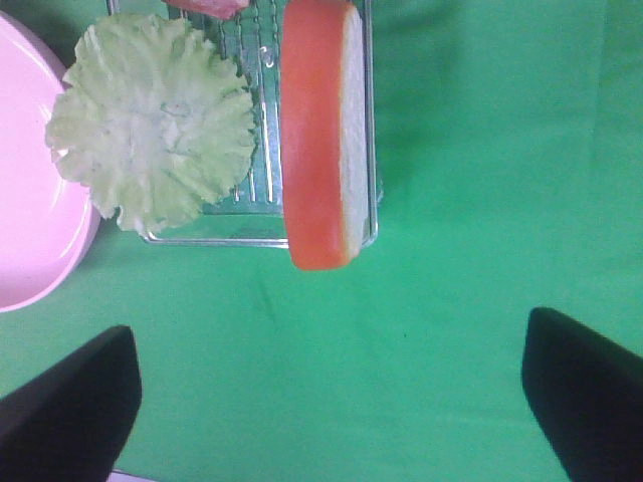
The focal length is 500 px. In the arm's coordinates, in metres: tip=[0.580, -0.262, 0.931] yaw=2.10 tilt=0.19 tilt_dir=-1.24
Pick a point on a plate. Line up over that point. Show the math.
Plate: pixel (50, 220)
Going straight down, the gripper lands at: (350, 254)
Offset right in the picture ≈ -0.219 m
Offset up in the picture ≈ -0.044 m (as if seen from straight overhead; perspective puts the point's pixel above the landing spot)
Picture right, in the arm's axes = (cos(yaw), sin(yaw)) = (cos(2.10), sin(2.10)) = (-0.505, 0.863)
Picture up, in the arm's axes = (-sin(yaw), cos(yaw)) = (-0.863, -0.505)
Move = offset right × picture right + offset up × picture up = -0.219 × (-0.505, 0.863) + (-0.044) × (-0.863, -0.505) = (0.149, -0.167) m
Target = tip + move = (0.580, -0.262) + (0.149, -0.167) = (0.729, -0.429) m
Length of the move = √(0.149² + (-0.167)²) = 0.224 m
Already lined up (within 0.02 m)? 0.224 ≥ 0.02, so no
